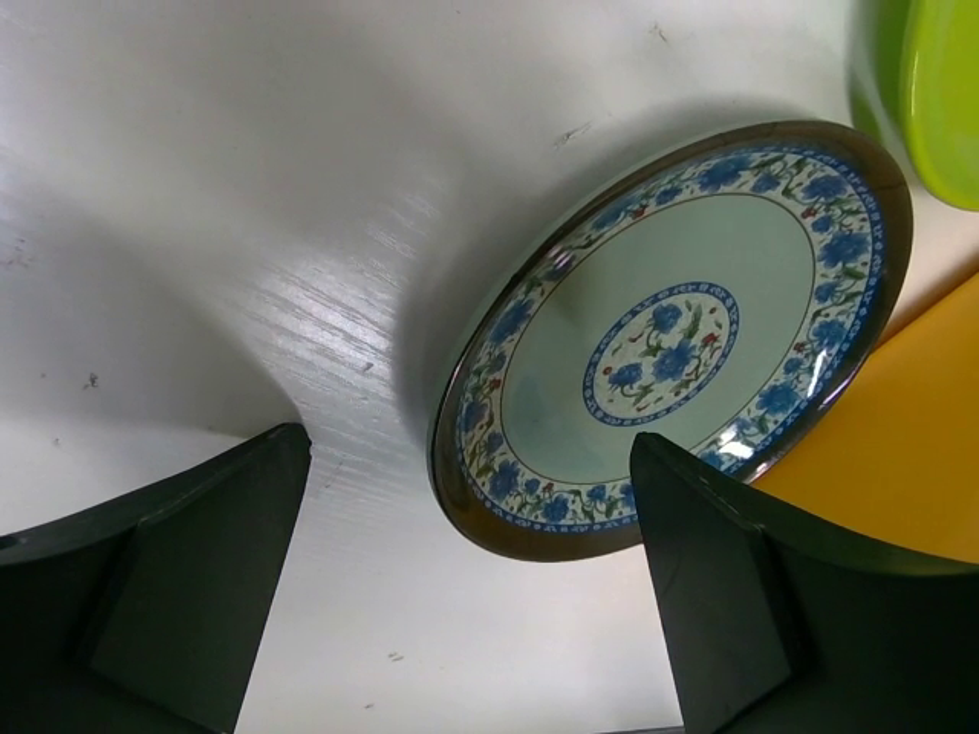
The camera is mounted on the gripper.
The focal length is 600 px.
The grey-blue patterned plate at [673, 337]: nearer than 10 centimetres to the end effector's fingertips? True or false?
true

